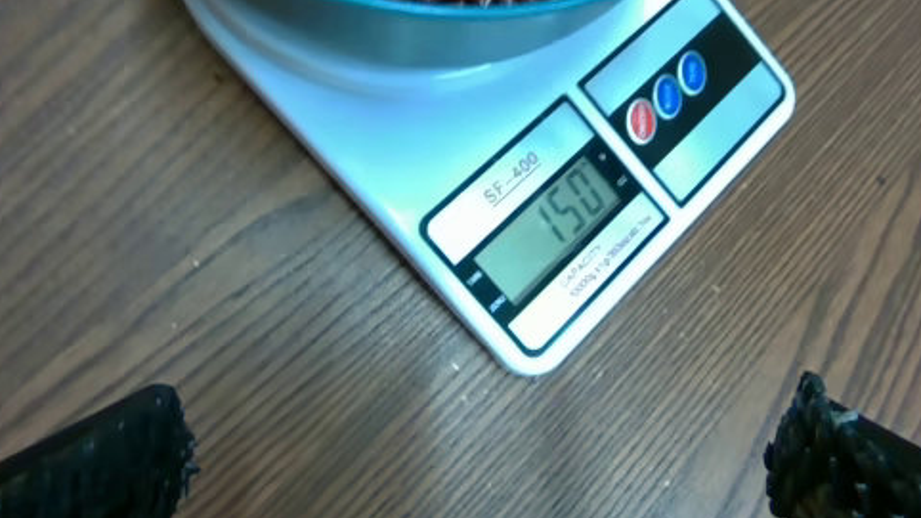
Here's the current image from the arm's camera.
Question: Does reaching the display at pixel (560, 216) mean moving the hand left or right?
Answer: right

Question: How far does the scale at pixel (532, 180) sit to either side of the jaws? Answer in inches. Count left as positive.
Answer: -0.5

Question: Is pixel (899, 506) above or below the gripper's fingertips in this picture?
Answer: below

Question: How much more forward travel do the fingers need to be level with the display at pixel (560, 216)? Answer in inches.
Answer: 4.3

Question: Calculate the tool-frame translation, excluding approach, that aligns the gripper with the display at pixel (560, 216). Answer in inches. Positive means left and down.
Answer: (-0.9, 0.8)

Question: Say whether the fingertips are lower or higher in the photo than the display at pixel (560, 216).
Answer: lower

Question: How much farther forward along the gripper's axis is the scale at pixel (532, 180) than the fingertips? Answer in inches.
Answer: 4.4

